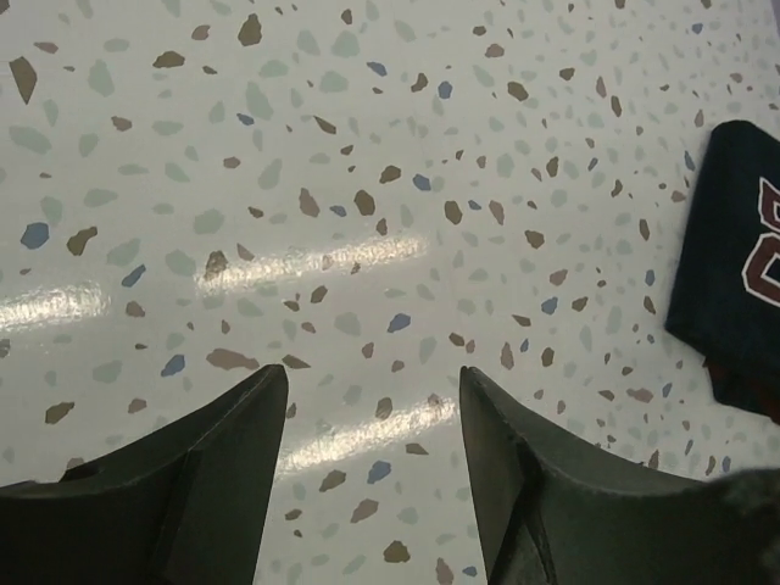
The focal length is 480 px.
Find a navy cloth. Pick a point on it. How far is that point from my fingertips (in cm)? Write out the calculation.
Where the fingertips would meet: pixel (371, 375), depth ≈ 14.8 cm
Navy cloth: pixel (724, 307), depth ≈ 43.5 cm
Forward = object depth − fingertip depth = 43.5 − 14.8 = 28.7 cm
Right of the fingertips ≈ 31.1 cm
Down from the fingertips ≈ -1.4 cm
Distance = √(forward² + right² + down²) = √(28.7² + 31.1² + (-1.4)²) = 42.3 cm
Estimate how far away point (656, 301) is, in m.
0.439
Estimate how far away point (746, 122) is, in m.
0.469
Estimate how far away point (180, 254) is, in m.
0.290
